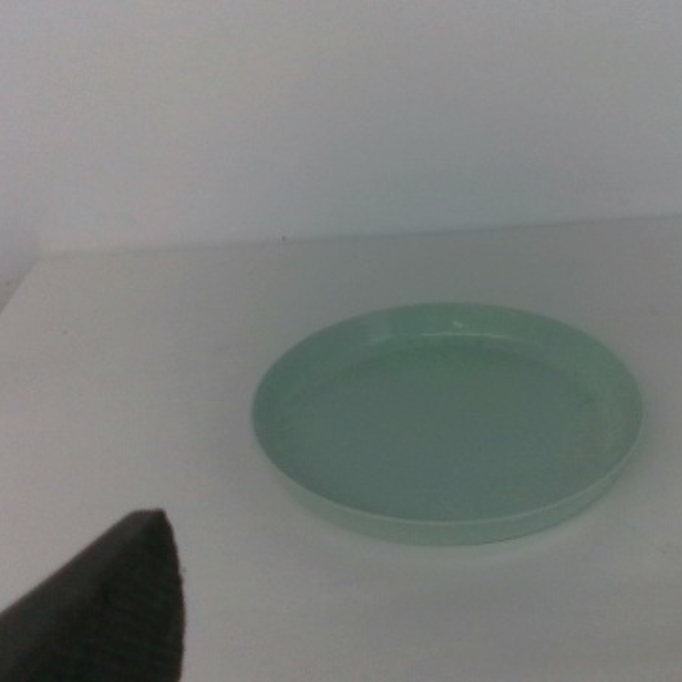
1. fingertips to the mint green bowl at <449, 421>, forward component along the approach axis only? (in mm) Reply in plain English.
Estimated 275 mm.
